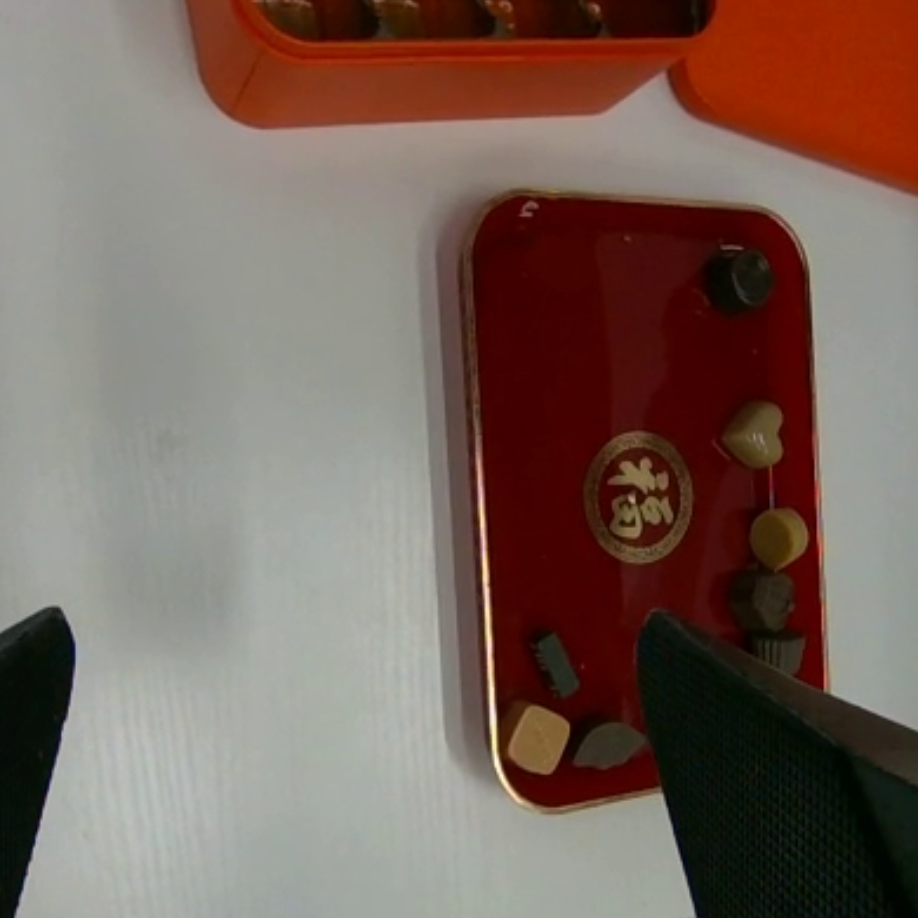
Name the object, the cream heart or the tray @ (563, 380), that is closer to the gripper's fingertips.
tray
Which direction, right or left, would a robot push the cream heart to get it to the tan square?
left
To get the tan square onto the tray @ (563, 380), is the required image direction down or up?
up
